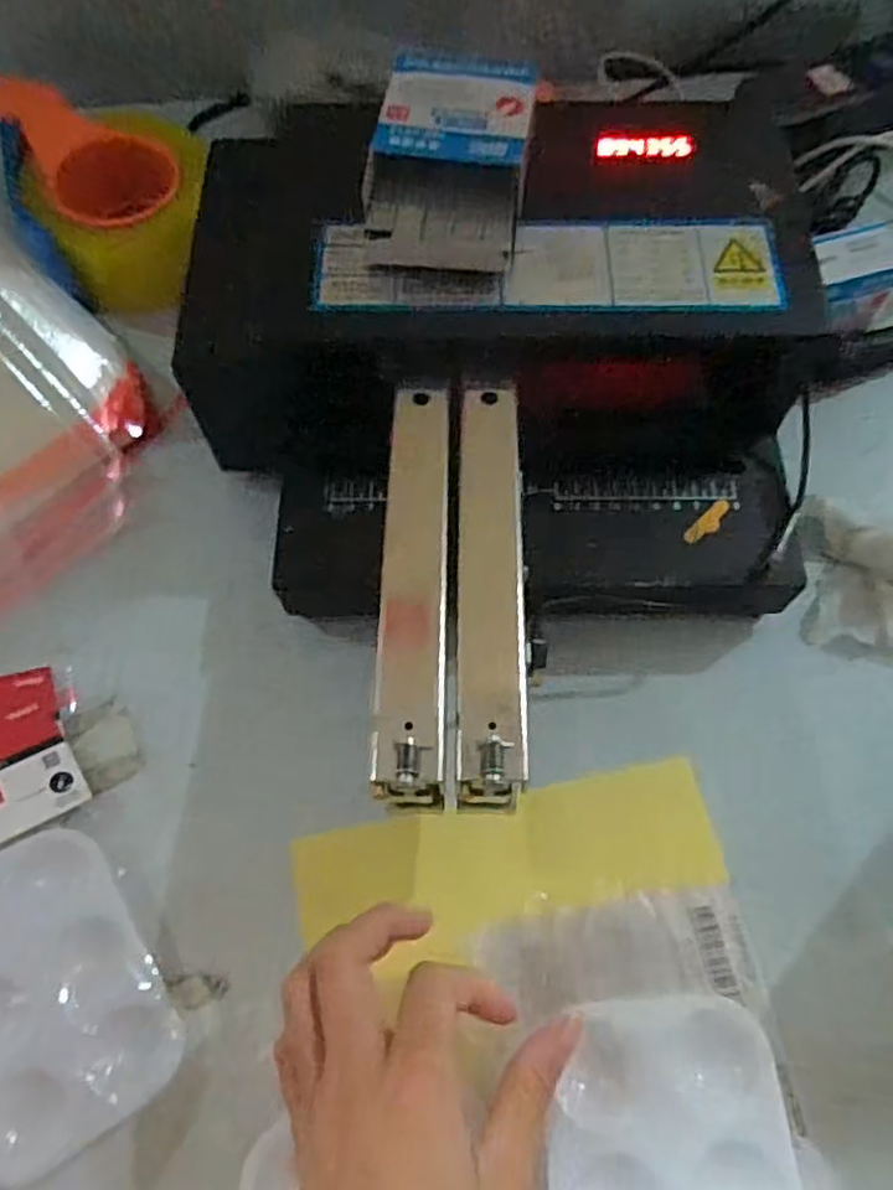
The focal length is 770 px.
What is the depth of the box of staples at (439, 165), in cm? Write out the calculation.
Endpoints: (449, 58), (449, 272)
True size ~ 10.0 cm
Size in pixels = 272 - 58 = 214 px
Distance = focal length * true size / size in pixels = 770 * 10.0 / 214 = 36.0 cm
